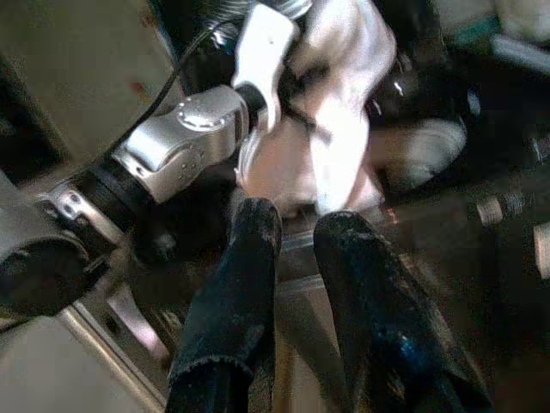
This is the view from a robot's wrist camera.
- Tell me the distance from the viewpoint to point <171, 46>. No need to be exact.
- 622 millimeters
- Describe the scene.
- A blurry wrist-camera view shows two dark, worn gripper fingers reaching toward a pale, whitish object. A silver and black robot arm comes in from the left, with its end close to the same object. The background is dark and cluttered, with some shiny surfaces.
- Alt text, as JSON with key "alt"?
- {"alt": "Blurry view past two black gripper fingers toward a pale object, with a silver and black robot arm at left"}
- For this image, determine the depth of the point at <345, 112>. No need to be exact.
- 393 millimeters
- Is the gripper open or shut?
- The gripper is open, with a gap between its two fingers.
